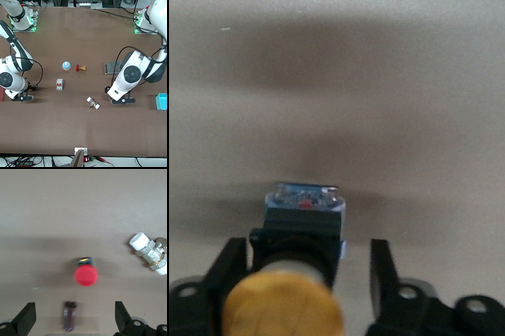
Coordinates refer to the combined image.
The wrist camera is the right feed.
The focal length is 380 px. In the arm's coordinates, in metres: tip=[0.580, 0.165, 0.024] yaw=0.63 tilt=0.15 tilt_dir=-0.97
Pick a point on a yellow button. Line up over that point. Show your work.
Yellow button: pixel (283, 315)
Spot straight below the gripper: (313, 225)
Error right in the image ≈ -0.004 m
Error up in the image ≈ 0.019 m (measured parallel to the ground, though from here the point appears below the landing spot)
Image right, in the arm's axes = (cos(yaw), sin(yaw)) = (cos(0.63), sin(0.63)) = (0.808, 0.589)
Image up, in the arm's axes = (-sin(yaw), cos(yaw)) = (-0.589, 0.808)
Move = error right × image right + error up × image up = -0.004 × (0.808, 0.589) + 0.019 × (-0.589, 0.808) = (-0.014, 0.013) m
Goal = tip + move = (0.580, 0.165) + (-0.014, 0.013) = (0.566, 0.178) m
Distance to move = √((-0.014)² + 0.013²) = 0.019 m
Already lined up (within 0.02 m)? 0.019 < 0.02, so yes
